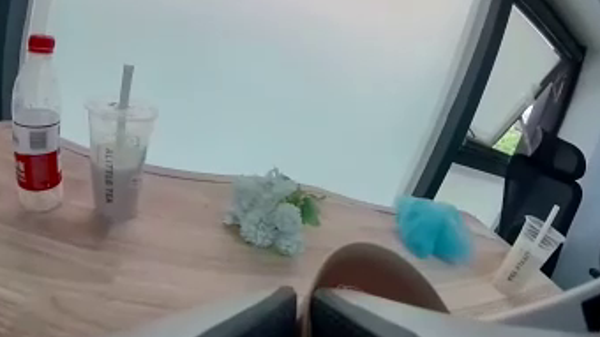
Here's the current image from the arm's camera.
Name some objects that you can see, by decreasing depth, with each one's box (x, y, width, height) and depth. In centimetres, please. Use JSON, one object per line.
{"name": "blue plastic bag", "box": [395, 196, 78, 67], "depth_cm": 49.5}
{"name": "clear plastic cup", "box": [492, 215, 73, 80], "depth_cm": 39.6}
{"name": "light blue flower bouquet", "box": [222, 168, 97, 88], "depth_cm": 36.4}
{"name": "clear plastic cup", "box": [85, 101, 72, 123], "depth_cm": 27.0}

